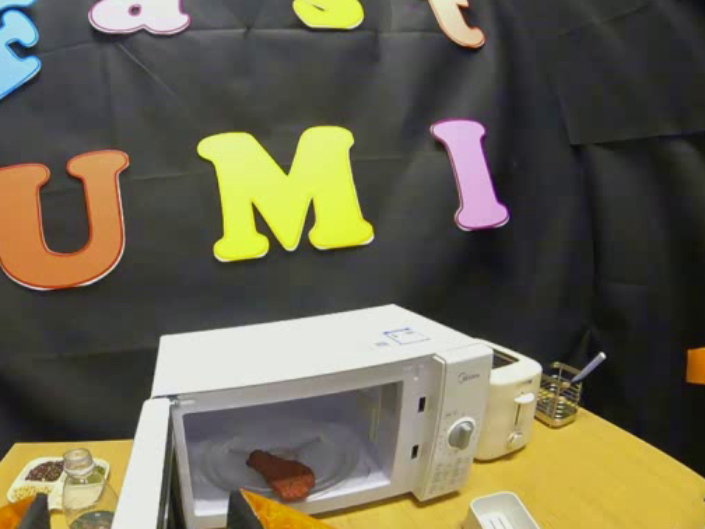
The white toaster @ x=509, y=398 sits 58.5 cm from the camera.
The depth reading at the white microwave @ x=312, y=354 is 49.7 cm.
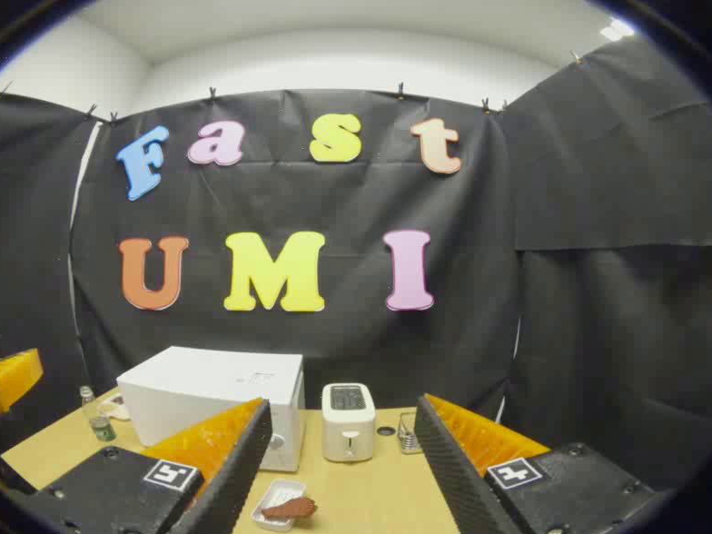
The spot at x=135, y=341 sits 90.0 cm from the camera.
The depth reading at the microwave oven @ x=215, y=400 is 47.5 cm.
